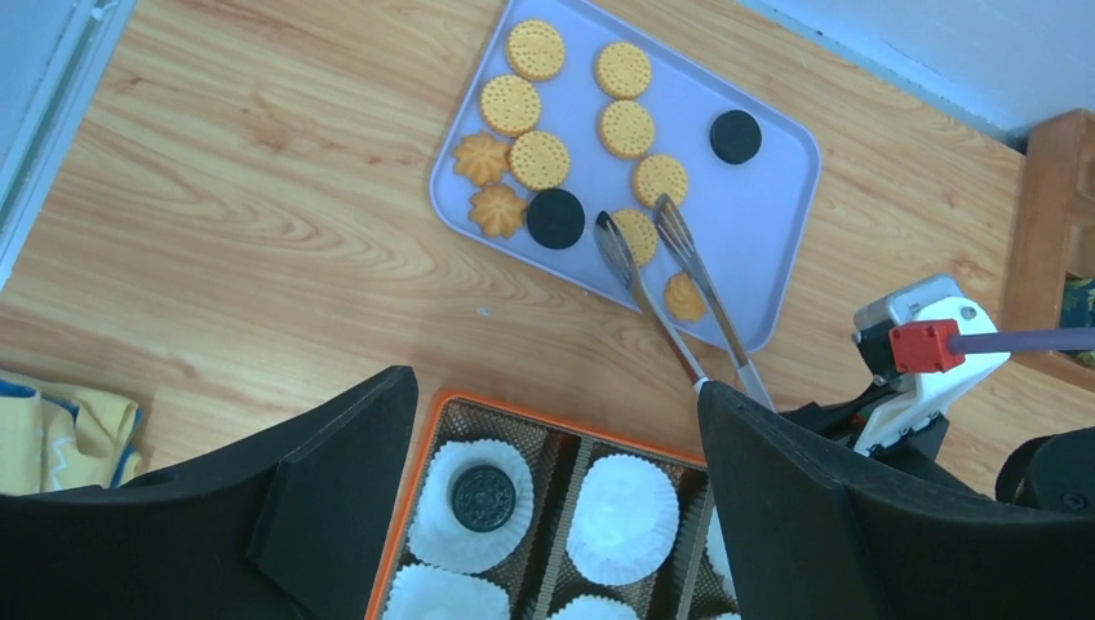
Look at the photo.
left or right: which way does the golden cookie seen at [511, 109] go to reach the lilac tray seen at [747, 203]?
A: left
B: right
B
With respect to the picture, does the lilac tray seen at [747, 203] head down or up to reach the golden cookie?
A: down
B: up
B
Hey, can you tell me if the golden cookie is wider than 33 millimetres?
A: No
B: Yes
B
